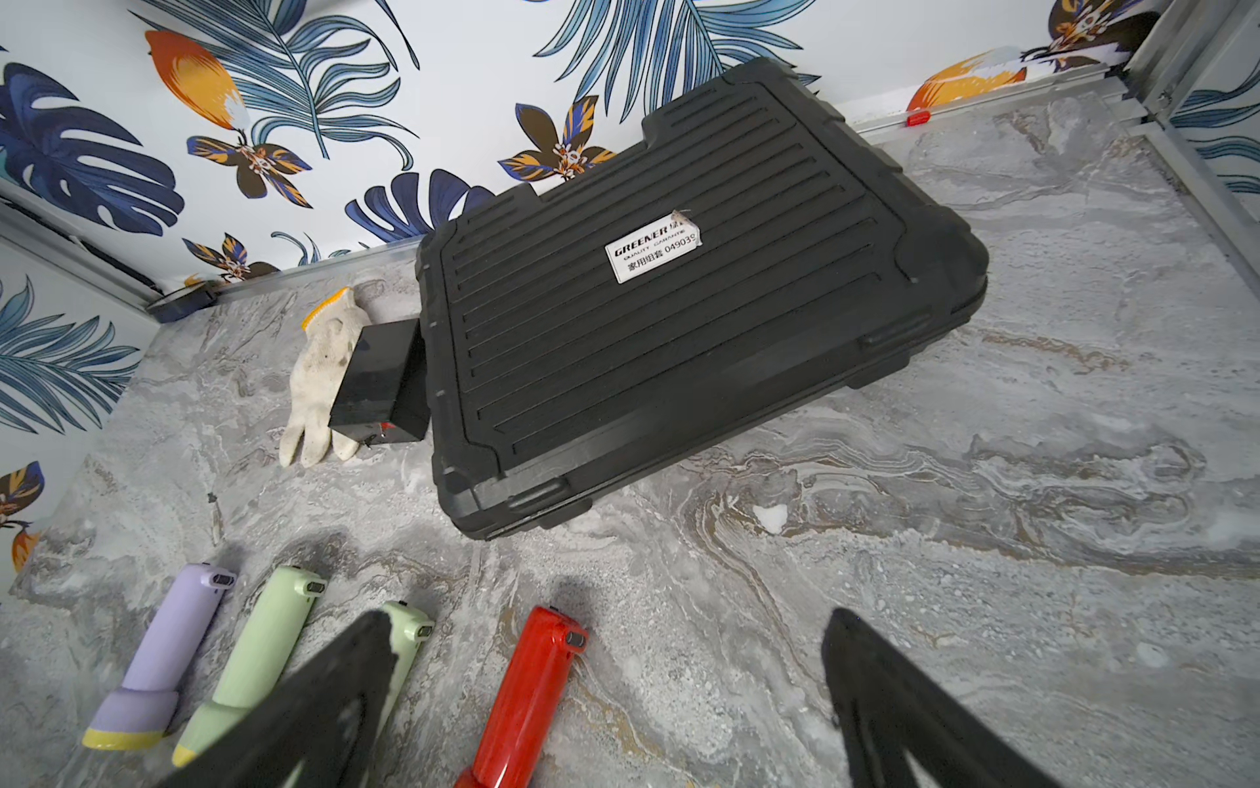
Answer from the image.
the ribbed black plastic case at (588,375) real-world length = 35.0cm.
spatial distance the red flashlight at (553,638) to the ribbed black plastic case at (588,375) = 15.1cm.
